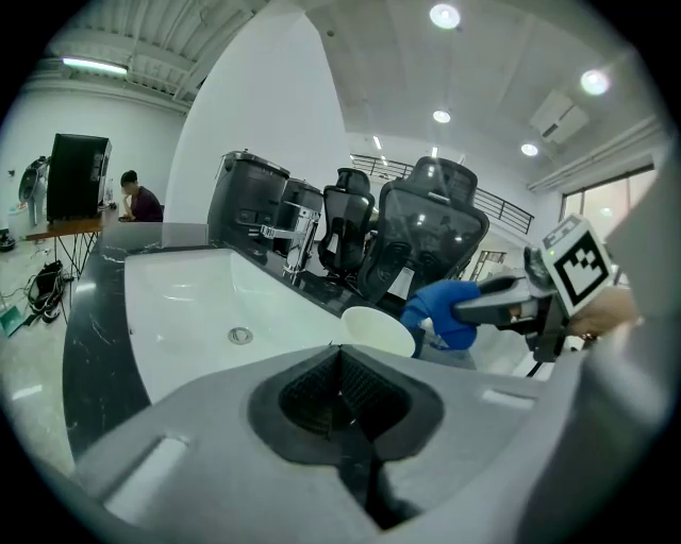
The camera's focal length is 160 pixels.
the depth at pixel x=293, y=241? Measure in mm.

404mm

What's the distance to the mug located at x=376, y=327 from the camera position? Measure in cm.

15.9cm

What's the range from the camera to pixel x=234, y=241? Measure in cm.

50.3cm

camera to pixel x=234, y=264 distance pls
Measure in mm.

447mm

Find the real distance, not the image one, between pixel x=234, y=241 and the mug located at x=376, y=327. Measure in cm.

55.9cm

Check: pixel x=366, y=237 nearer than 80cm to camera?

no

